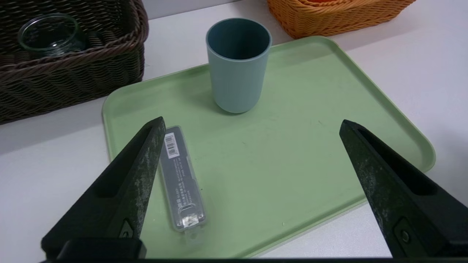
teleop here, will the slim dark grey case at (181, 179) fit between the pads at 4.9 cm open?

Yes

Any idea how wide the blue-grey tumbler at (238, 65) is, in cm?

Approximately 6.4 cm

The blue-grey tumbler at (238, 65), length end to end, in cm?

Approximately 11.4 cm

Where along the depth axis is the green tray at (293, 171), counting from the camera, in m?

Approximately 0.288 m

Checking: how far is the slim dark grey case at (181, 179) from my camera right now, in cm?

Approximately 26.4 cm

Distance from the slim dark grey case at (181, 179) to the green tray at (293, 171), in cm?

Approximately 13.3 cm

